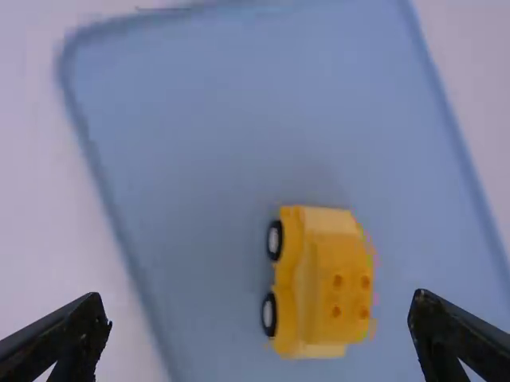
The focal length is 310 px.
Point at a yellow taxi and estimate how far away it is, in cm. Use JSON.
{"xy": [319, 290], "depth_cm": 17.0}
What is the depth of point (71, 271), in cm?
19.2
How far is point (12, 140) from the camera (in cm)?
19.0
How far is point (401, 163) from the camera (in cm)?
24.8
